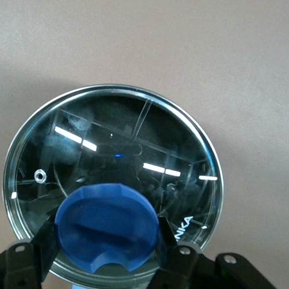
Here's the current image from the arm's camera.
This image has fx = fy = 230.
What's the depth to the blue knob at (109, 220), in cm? 14.0 cm
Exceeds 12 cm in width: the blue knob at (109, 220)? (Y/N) N
